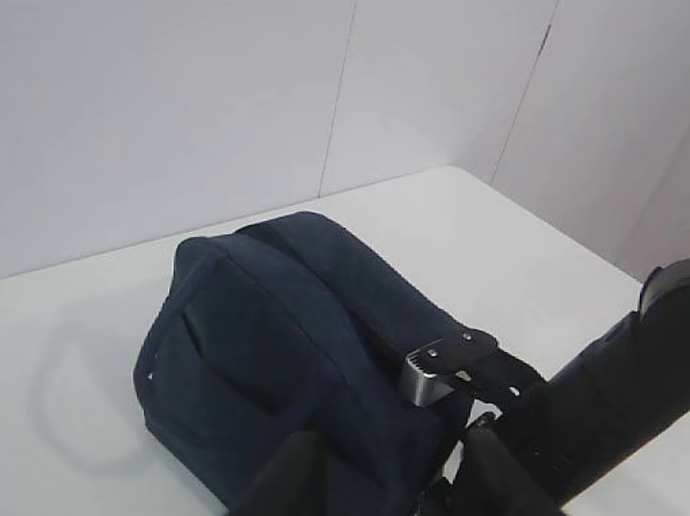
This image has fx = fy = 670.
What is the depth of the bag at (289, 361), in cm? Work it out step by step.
True span ≈ 21.8 cm
Opposite edges: (178, 249), (419, 492)
Apparent span = √((419 - 178)² + (492 - 249)²) = 342 px
Depth = focal length × true span / apparent span = 670 × 21.8 / 342 = 42.7 cm
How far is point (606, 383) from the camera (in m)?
0.36
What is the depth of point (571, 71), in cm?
100.7
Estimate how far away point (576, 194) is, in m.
1.29
